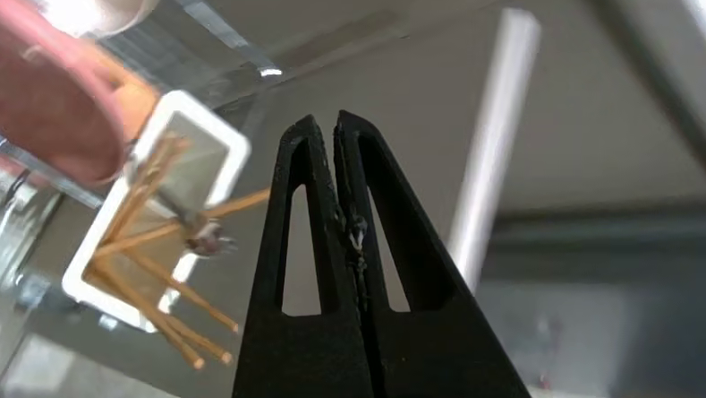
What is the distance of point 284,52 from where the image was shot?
0.609 meters

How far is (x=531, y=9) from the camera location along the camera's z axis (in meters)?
0.476

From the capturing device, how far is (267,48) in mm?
615

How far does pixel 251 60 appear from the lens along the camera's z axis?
0.639 meters

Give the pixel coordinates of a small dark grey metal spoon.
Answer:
(207, 236)

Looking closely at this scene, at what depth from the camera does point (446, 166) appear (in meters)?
0.367
